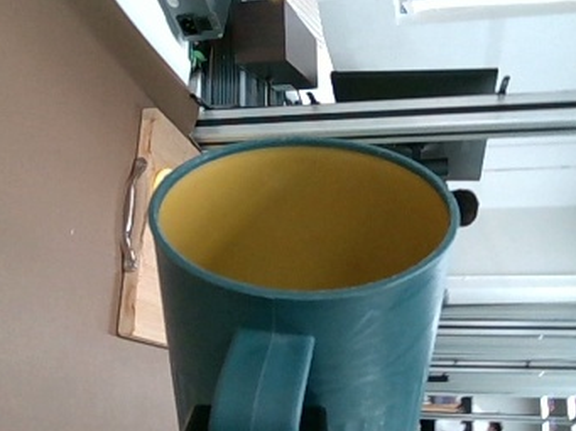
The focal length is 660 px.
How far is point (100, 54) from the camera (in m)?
0.600
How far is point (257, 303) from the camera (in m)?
0.137
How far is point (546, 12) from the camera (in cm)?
294.7
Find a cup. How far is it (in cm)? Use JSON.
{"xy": [301, 247], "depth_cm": 20.5}
